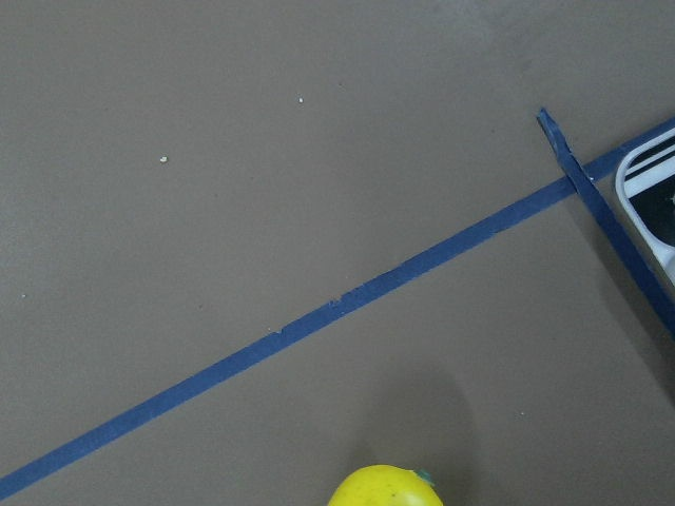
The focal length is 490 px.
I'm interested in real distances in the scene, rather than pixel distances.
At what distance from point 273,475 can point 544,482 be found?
0.126 metres

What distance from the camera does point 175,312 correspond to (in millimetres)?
251

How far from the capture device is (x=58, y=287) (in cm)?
25.8

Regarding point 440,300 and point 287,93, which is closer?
point 440,300

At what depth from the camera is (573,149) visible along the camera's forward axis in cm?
24.4

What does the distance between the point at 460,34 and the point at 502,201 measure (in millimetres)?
93

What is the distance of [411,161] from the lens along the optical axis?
0.251 meters

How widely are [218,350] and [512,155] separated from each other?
17.7cm

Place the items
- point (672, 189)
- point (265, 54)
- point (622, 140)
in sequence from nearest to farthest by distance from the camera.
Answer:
1. point (672, 189)
2. point (622, 140)
3. point (265, 54)

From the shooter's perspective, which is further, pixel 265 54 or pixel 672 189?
pixel 265 54

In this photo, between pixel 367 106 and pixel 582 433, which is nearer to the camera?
pixel 582 433

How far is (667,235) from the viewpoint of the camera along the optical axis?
0.214 m

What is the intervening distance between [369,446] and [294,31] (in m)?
0.219

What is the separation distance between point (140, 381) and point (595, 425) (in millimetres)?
220

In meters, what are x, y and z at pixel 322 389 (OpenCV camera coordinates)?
(-0.007, 0.066, 0.239)

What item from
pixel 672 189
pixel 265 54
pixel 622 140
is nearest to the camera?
pixel 672 189

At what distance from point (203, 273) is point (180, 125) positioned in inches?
3.21

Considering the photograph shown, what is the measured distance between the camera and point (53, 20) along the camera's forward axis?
28.0cm

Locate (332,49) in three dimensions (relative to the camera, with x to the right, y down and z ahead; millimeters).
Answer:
(-3, -111, 262)

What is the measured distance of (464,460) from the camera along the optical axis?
0.750 ft

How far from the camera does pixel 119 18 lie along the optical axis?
27.6 cm

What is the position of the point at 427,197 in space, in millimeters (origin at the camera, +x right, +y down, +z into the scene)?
(46, -29, 247)

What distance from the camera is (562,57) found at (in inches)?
9.89
